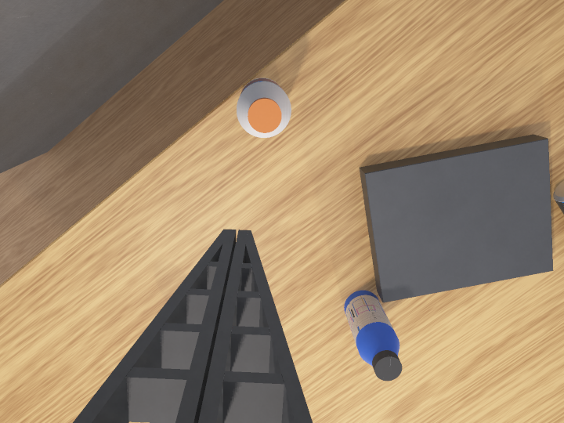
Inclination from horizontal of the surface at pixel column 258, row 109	0 degrees
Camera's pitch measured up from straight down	17 degrees
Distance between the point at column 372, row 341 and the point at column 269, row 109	11.5 inches
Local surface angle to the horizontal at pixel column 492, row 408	0 degrees
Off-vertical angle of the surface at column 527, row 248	90 degrees
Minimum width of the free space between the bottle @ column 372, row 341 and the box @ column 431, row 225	0.2 inches
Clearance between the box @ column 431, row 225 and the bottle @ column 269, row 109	4.6 inches
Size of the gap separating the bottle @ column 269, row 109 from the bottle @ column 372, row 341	9.9 inches
